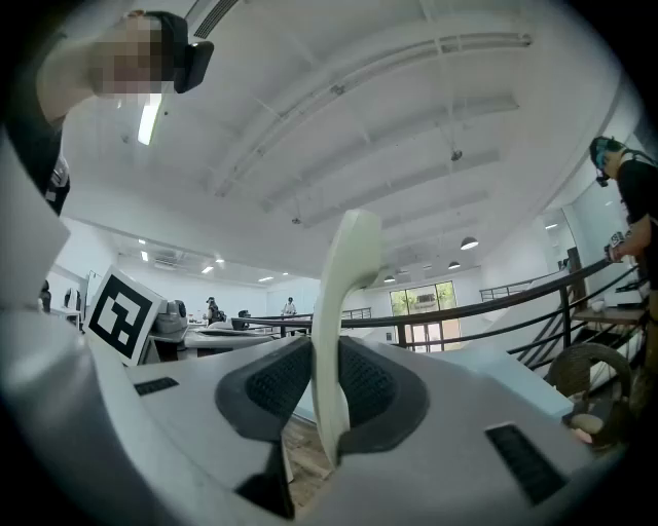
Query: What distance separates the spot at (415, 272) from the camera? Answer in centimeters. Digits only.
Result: 643.2
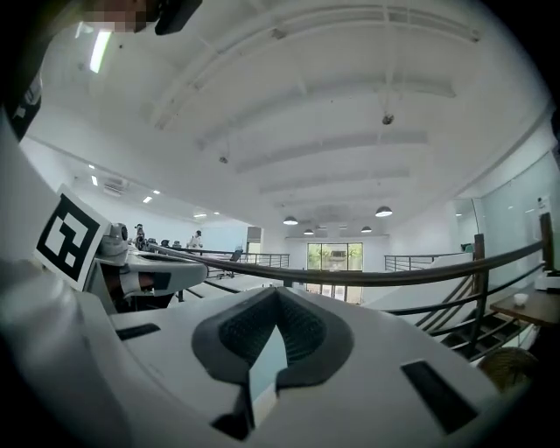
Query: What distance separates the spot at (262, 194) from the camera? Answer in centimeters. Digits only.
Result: 559.4
